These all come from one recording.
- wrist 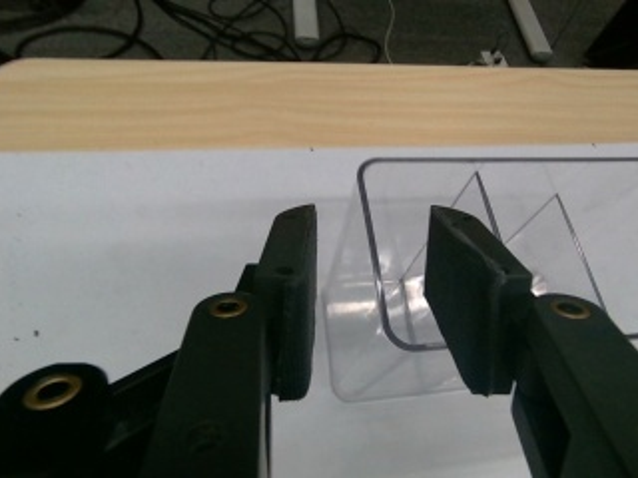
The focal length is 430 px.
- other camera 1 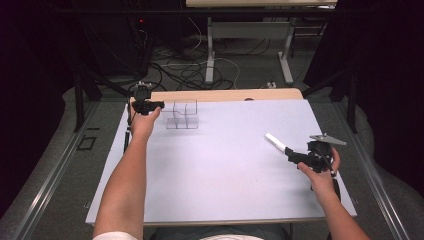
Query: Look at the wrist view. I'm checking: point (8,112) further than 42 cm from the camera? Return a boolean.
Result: False
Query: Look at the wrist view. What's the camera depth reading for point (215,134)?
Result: 28.9 cm
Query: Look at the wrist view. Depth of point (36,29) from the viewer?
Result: 122.1 cm
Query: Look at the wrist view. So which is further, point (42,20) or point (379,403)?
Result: Point (42,20)
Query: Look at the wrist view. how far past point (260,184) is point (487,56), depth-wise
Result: 106.8 cm
